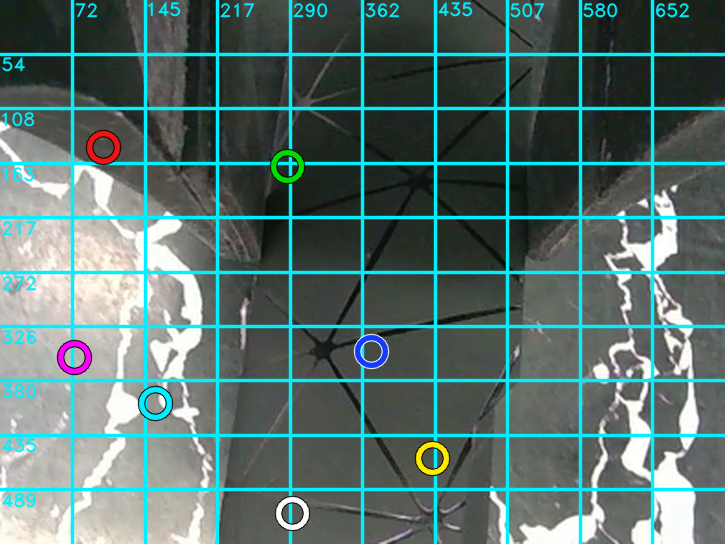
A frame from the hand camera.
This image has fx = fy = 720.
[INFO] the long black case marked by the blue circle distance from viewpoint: 14 cm
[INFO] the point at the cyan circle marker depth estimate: 17 cm
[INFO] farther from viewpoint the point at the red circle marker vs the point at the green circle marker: the point at the green circle marker
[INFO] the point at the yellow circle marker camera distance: 13 cm
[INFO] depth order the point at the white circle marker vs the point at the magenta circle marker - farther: the point at the magenta circle marker
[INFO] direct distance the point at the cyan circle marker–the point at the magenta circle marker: 2 cm
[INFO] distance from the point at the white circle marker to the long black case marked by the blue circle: 3 cm
